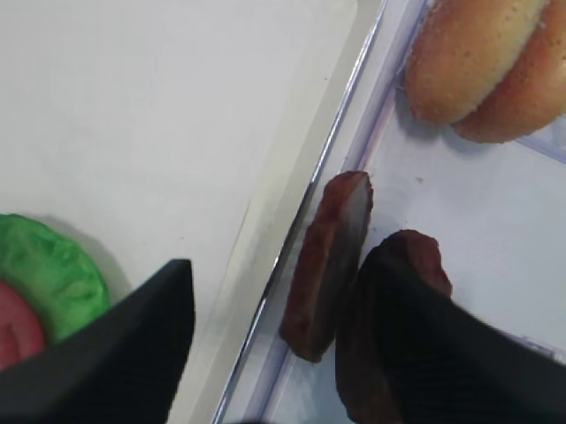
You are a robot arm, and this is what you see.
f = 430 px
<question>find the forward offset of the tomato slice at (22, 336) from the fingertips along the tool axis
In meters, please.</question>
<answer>0.061 meters.</answer>
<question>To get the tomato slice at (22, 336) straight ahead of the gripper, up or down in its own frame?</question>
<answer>Move down.</answer>
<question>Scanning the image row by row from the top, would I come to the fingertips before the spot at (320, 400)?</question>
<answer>Yes.</answer>
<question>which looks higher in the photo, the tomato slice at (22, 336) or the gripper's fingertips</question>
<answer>In the photo, the gripper's fingertips appear higher than the tomato slice at (22, 336).</answer>
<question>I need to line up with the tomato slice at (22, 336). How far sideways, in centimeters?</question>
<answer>Close to 12.1 centimeters to the left.</answer>
